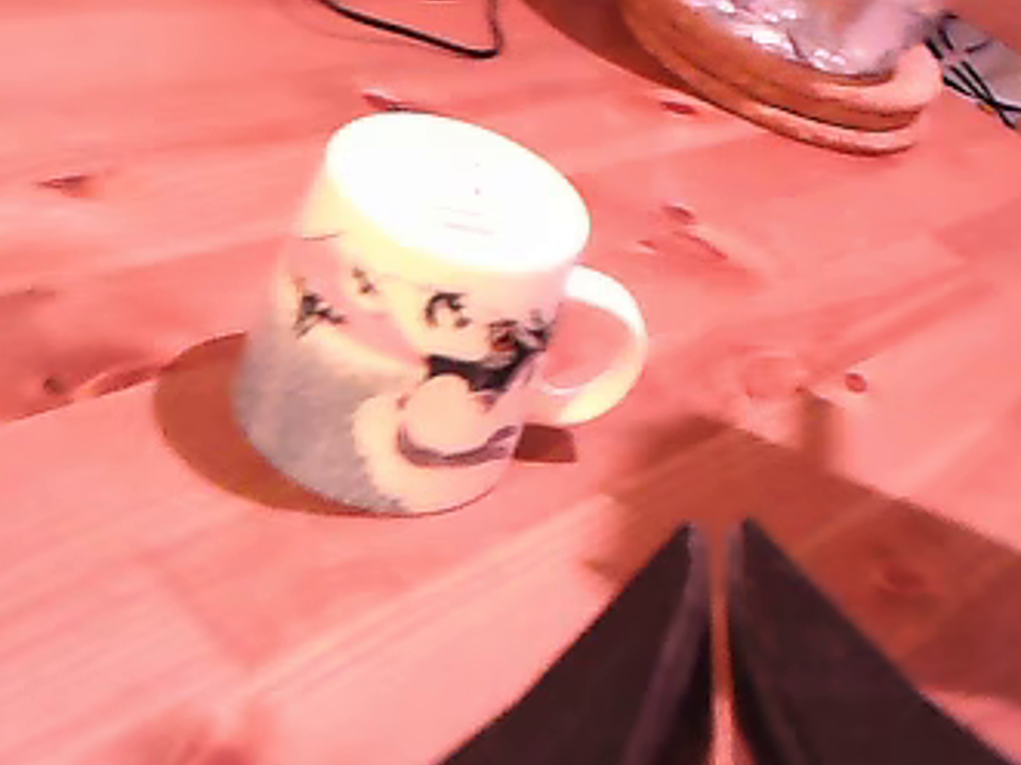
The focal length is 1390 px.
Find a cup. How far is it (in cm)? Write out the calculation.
Position in the image: (390, 377)
Opposite edges: (380, 510), (526, 153)
Size in the image = √((526 − 380)² + (510 − 153)²) = 386 px
Physical size ≈ 10.8 cm
Distance from the camera = focal length × physical size ÷ size in the image = 1390 × 10.8 ÷ 386 = 38.9 cm
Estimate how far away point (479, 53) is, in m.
0.64
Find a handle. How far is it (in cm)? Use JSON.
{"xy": [562, 402], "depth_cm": 42.4}
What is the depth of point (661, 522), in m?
0.42
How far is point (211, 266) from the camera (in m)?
0.44
